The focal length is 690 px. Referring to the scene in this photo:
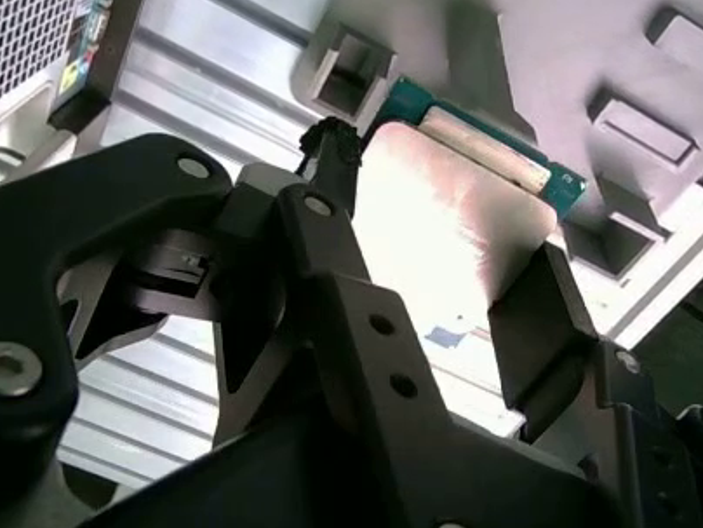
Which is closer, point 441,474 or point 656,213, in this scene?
point 441,474

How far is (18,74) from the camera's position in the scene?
279mm

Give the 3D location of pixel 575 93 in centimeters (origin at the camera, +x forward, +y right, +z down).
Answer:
(34.9, 11.5, -8.8)

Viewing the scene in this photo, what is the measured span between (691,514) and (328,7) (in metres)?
0.306

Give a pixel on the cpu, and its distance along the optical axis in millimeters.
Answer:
(446, 203), 143 millimeters

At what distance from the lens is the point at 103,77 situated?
0.361 metres

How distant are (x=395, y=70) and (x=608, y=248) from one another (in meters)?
0.154

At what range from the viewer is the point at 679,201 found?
385mm

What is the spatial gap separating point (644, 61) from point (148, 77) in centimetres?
26.0

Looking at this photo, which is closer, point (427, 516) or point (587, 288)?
point (427, 516)

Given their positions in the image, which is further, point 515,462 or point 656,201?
point 656,201

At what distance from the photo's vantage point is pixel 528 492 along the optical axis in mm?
83

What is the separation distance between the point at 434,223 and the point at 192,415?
428 mm

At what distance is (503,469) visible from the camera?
8.5 centimetres

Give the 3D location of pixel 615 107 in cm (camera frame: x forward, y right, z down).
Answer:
(34.0, 13.3, -7.9)

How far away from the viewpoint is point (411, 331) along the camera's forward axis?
90 mm

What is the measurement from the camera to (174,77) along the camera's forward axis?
37.8cm

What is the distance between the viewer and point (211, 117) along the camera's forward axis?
389 millimetres
